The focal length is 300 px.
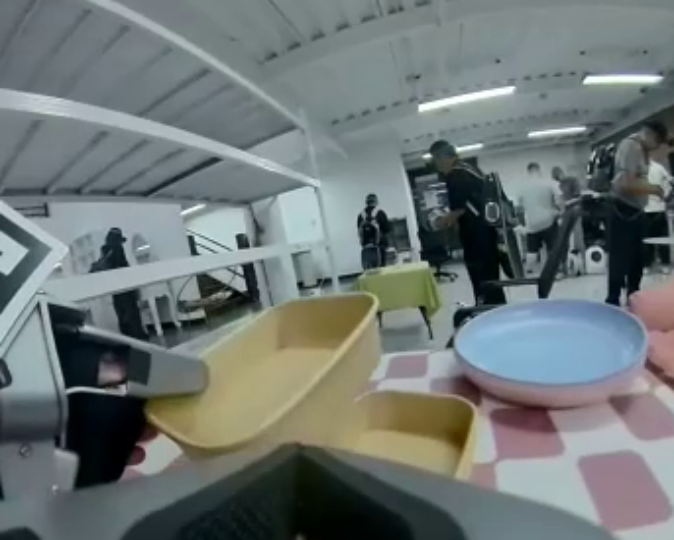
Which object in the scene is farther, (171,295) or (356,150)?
(356,150)

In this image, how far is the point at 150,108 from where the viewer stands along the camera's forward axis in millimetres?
1246

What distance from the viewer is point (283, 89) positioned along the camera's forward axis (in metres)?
3.067

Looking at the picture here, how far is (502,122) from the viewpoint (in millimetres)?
4875

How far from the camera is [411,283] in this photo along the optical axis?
2.572 meters

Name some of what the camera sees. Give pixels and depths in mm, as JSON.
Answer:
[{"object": "larger container", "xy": [266, 372], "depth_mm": 238}, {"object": "smaller container", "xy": [411, 429], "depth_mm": 270}]

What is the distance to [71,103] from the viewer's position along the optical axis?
0.503m

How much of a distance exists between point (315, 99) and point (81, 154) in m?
3.486

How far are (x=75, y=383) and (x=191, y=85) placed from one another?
153.1 centimetres

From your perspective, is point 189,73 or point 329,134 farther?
point 329,134

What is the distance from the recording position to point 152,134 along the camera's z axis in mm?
744

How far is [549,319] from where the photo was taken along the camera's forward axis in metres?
0.428

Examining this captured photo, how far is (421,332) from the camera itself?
2.767 m

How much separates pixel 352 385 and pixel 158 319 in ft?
13.869

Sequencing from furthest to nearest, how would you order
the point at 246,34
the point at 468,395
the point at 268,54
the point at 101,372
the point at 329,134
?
the point at 329,134
the point at 268,54
the point at 246,34
the point at 468,395
the point at 101,372

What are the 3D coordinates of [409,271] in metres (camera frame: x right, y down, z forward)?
(0.632, 0.011, 2.569)

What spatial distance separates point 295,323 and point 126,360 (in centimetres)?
15.4

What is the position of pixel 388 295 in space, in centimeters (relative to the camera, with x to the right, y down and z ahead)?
(45.5, 22.2, 262.2)
